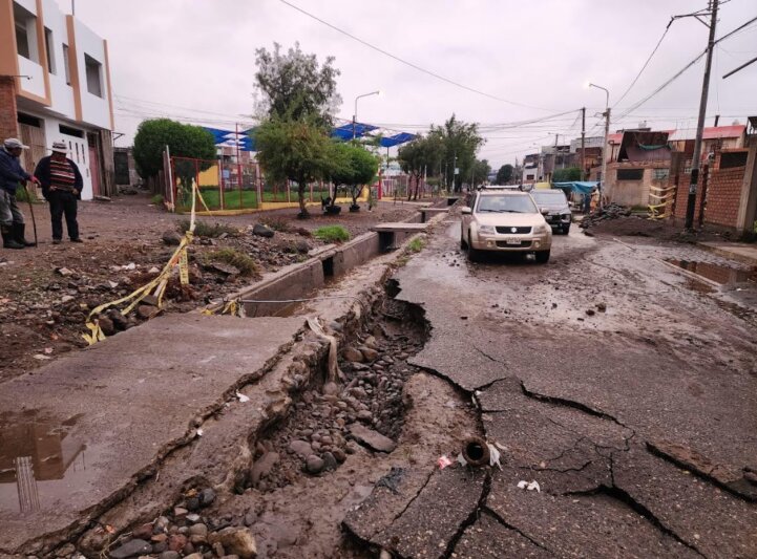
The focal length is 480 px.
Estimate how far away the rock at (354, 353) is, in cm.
540.2
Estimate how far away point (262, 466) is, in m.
2.975
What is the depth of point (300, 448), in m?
3.303
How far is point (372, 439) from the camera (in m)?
3.559
